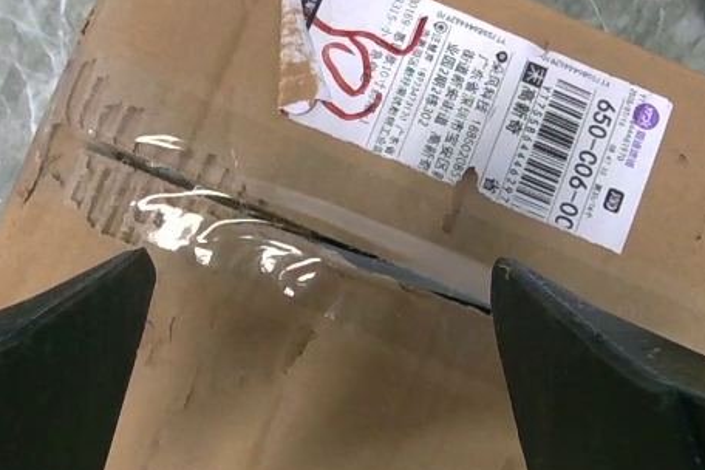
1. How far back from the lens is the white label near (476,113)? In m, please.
0.181 metres
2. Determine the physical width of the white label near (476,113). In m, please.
0.050 metres
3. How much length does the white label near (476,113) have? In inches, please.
4.3 inches
